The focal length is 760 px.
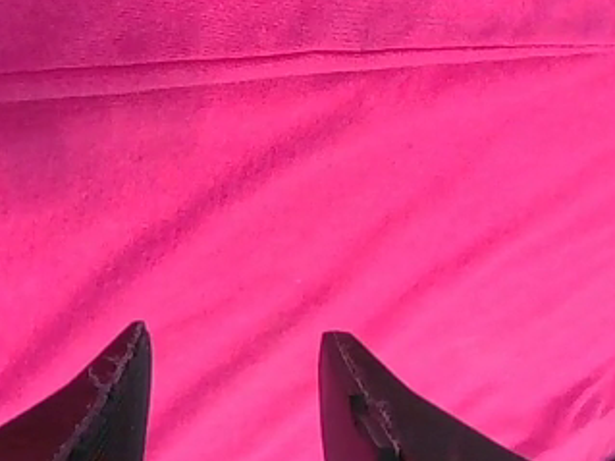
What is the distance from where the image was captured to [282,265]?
0.223 m

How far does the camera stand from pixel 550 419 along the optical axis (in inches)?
15.63

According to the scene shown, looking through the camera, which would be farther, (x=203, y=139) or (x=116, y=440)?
(x=203, y=139)

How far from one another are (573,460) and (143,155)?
0.356 m

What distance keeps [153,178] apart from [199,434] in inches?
4.29

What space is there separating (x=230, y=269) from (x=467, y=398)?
0.541 feet

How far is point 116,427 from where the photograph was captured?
99mm

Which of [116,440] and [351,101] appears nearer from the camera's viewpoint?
[116,440]

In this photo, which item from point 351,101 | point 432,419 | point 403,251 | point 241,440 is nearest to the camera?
point 432,419

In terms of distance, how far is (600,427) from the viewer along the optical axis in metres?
0.430

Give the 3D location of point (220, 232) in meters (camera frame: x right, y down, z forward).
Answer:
(-0.024, 0.001, 0.204)

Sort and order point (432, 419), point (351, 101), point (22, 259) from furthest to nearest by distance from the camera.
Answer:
1. point (351, 101)
2. point (22, 259)
3. point (432, 419)

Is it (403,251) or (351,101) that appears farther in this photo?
(403,251)

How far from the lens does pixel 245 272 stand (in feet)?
0.715

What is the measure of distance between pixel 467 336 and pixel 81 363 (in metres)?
0.159

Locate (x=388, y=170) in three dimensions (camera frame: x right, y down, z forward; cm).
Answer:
(2.3, -1.7, 22.3)

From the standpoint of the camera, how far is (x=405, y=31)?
7.65 inches

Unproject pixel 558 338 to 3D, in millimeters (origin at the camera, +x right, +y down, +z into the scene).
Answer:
(112, 48, 345)

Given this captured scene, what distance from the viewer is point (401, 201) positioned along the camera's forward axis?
23.4 cm

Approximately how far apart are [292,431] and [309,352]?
0.142 ft

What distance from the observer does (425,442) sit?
0.287 feet

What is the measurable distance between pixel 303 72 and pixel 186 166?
0.120 feet

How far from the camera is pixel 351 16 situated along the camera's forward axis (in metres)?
0.183
